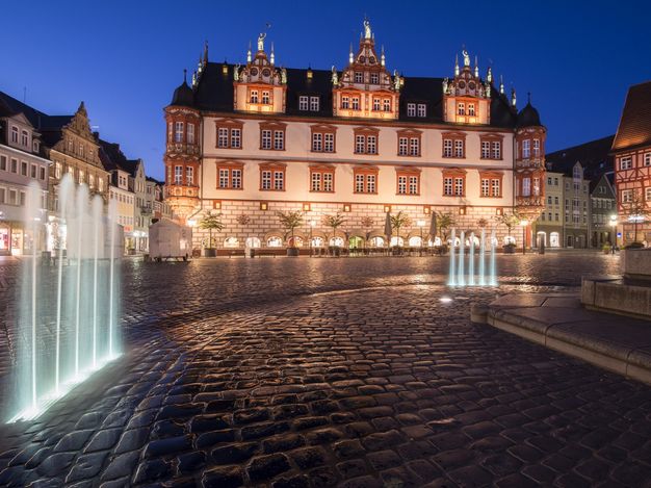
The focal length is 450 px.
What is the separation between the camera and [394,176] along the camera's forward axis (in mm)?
40531

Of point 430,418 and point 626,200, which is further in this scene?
point 626,200

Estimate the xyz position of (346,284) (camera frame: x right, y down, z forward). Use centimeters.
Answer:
(61, 116, 1272)

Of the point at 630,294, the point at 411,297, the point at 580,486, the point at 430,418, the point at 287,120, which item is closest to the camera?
the point at 580,486

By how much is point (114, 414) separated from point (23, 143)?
42238 millimetres

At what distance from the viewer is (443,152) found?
4116cm

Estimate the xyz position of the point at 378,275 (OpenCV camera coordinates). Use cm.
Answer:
(192, 114, 1634)

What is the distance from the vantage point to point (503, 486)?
2229 mm

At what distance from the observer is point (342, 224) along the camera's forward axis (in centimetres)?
3978

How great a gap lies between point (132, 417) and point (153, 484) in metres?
0.94

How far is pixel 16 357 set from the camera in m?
4.73

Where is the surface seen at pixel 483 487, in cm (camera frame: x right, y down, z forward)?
(78, 121, 222)

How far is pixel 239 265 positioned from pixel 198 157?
59.1 feet

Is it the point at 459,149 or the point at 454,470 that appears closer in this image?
the point at 454,470

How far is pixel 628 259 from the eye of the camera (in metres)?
6.45

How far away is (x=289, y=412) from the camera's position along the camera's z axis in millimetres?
3129

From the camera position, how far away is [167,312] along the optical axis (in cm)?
769

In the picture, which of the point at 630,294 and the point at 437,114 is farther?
the point at 437,114

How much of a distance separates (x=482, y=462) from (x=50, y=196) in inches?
1816

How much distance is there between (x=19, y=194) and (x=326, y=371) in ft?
137

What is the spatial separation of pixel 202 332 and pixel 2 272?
49.2 feet

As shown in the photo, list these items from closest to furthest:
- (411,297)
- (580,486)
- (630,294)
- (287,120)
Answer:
(580,486)
(630,294)
(411,297)
(287,120)

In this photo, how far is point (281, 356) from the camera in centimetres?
467
